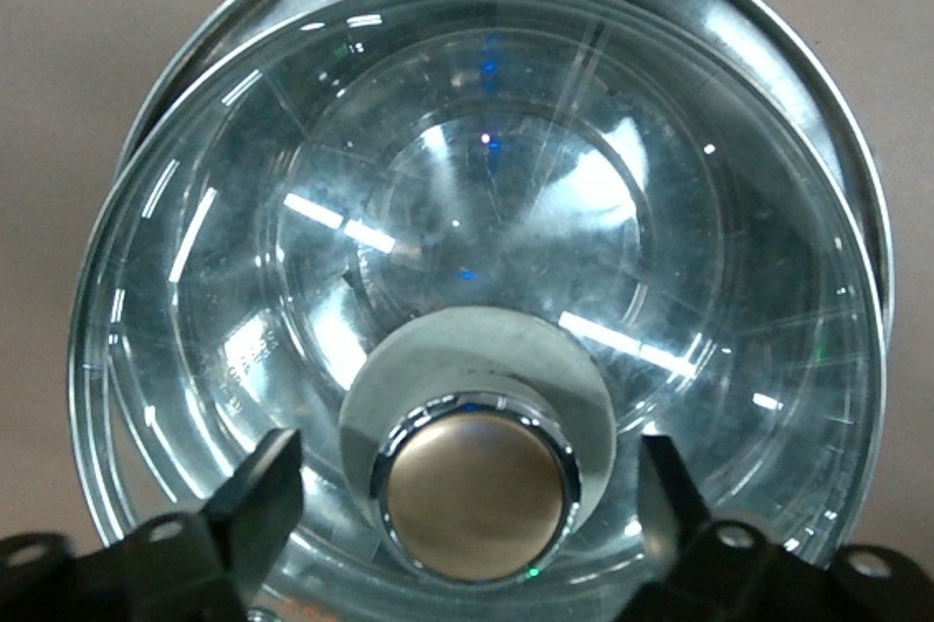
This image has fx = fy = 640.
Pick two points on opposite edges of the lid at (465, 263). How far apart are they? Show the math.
Physical span ~ 22.5 cm
Opposite edges: (86, 263), (868, 263)
Span in pixels = 868 - 86 = 782 px
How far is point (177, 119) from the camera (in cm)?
17.7
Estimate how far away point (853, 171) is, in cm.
18.5
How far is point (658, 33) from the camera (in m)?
0.18
